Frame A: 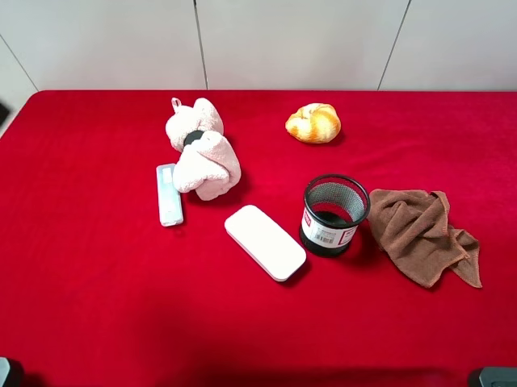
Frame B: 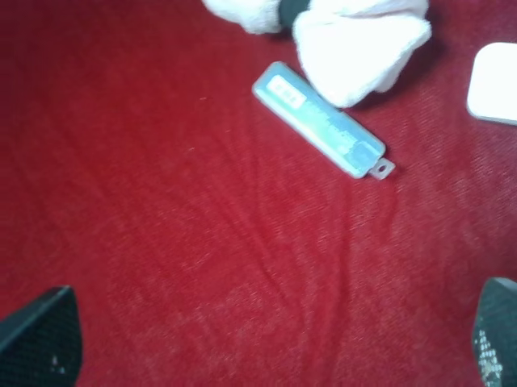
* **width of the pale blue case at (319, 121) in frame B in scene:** 0.037m
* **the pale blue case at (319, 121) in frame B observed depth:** 0.423m
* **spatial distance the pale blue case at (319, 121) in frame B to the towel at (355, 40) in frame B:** 0.076m
